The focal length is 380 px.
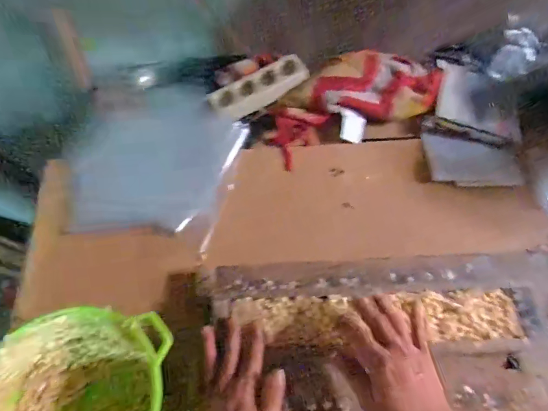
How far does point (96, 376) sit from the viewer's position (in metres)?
0.501

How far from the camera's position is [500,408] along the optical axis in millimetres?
484

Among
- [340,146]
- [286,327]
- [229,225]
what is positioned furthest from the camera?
[340,146]

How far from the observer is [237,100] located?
2.327ft

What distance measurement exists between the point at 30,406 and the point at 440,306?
1.763 ft

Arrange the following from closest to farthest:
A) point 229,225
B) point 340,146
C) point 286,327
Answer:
1. point 286,327
2. point 229,225
3. point 340,146

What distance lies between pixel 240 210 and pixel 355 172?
21.4 centimetres

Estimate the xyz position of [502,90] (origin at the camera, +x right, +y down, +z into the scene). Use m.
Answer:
(0.429, -0.216, 0.714)

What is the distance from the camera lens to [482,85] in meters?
0.722

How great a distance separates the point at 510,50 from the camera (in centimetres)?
73.3

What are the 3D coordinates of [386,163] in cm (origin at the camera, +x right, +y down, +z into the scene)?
(20.4, -7.5, 68.7)

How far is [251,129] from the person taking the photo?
69.0 cm

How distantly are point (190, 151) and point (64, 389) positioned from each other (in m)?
0.408

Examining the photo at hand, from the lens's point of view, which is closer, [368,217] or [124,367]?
[124,367]

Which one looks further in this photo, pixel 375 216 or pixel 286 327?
pixel 375 216

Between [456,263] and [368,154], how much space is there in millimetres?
244

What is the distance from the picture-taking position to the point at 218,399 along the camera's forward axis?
16.28 inches

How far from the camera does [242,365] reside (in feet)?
1.451

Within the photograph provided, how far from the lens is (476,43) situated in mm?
756

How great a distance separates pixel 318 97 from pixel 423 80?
20.2cm

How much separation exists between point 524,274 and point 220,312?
43.2cm

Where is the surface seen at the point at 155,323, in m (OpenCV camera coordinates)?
(-0.143, 0.143, 0.461)

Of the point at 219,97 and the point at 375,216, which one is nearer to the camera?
the point at 375,216
